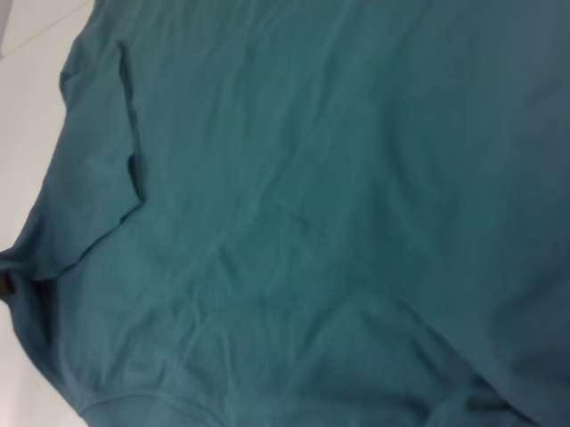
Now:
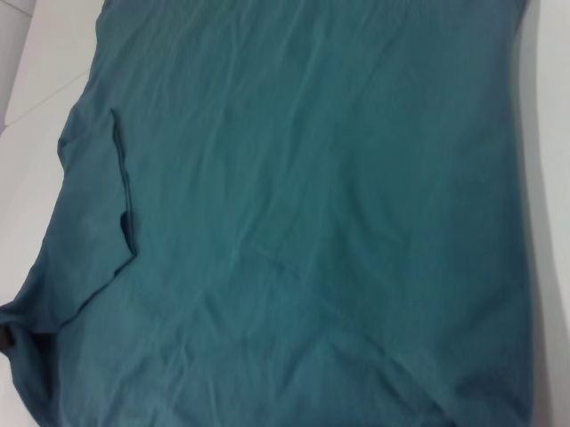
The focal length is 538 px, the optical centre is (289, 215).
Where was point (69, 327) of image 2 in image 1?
[71, 273]
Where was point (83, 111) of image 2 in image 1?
[87, 43]
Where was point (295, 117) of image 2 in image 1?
[326, 58]
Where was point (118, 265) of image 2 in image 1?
[124, 211]
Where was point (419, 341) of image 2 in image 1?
[464, 311]
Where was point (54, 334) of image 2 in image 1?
[54, 280]
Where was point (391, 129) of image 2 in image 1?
[440, 74]
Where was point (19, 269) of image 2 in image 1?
[17, 209]
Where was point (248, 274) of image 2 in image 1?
[267, 228]
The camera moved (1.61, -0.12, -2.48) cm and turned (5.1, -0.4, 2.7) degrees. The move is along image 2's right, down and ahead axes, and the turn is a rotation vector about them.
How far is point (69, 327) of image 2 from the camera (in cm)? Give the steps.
Same point in image 1: (71, 273)
Lens distortion: small
Without the rotation = (71, 273) rotated by (-5.1, 0.4, -2.7) degrees = (76, 332)
Shift in x = 76 − 69 = 7 px, too small to triangulate
Depth by eye ≈ 47.6 cm
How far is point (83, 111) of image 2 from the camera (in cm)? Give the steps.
Same point in image 1: (87, 43)
Lens distortion: small
Without the rotation = (87, 43) rotated by (-5.1, 0.4, -2.7) degrees = (89, 104)
Shift in y = 104 − 111 = -7 px, too small to triangulate
Depth by eye ≈ 59.5 cm
